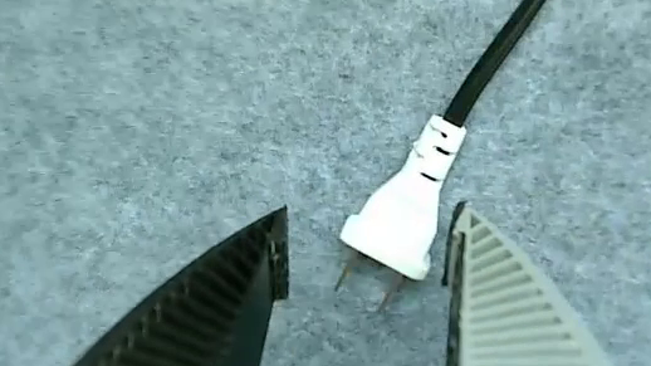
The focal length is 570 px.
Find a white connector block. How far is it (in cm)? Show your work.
Pixel: (393, 230)
Endpoints: (379, 261), (449, 122)
Size in the image = √((449 − 379)² + (261 − 122)²) = 156 px
Physical size ≈ 4.8 cm
Distance from the camera = focal length × physical size ÷ size in the image = 570 × 4.8 ÷ 156 = 17.5 cm
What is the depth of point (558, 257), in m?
0.177
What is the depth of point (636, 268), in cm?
17.2
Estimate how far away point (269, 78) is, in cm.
19.2
